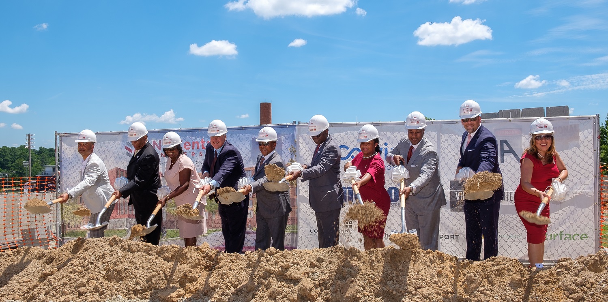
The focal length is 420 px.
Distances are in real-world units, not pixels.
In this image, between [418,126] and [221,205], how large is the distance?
2.49 metres

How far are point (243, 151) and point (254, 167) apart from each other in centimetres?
31

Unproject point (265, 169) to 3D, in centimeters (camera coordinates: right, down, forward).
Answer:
(-42, 20, 461)

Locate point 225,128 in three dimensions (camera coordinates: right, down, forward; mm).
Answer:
(-994, -288, 5367)

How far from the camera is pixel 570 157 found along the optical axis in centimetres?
574

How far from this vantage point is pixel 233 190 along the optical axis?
448 centimetres

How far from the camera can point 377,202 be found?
4.65m

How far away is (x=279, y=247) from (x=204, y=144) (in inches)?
97.2

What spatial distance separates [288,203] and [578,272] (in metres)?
2.92

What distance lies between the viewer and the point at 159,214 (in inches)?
206

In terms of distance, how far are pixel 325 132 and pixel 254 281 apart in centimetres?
187

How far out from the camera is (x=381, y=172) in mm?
4684

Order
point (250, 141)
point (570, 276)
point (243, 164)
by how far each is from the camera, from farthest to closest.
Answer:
point (250, 141) → point (243, 164) → point (570, 276)

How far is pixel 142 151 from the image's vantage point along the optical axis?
532cm

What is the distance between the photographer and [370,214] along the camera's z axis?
404cm

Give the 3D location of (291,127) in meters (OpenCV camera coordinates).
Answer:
(-0.18, -0.36, 6.29)

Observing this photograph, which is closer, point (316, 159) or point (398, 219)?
point (316, 159)

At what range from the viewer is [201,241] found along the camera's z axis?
6.52 m

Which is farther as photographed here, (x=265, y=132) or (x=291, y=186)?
(x=291, y=186)

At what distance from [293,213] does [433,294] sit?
2944 millimetres

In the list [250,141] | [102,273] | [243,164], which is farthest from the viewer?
[250,141]

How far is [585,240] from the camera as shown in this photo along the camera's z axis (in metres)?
5.68

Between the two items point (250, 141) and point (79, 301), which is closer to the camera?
point (79, 301)
